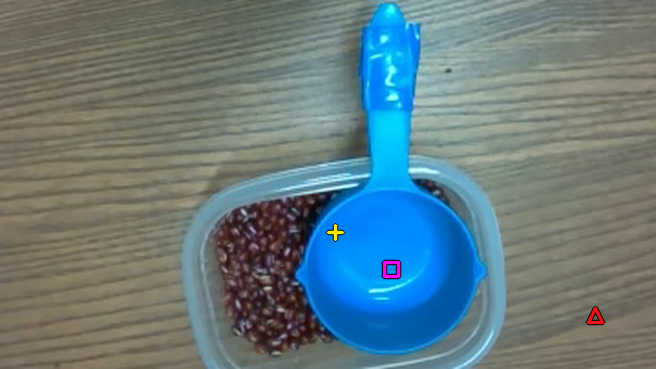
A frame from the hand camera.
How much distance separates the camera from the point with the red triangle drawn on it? 38.1 cm.
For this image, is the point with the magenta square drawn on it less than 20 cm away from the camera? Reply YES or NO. NO.
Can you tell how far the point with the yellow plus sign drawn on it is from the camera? 32.7 cm.
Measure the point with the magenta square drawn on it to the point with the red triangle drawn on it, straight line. 14.3 cm.
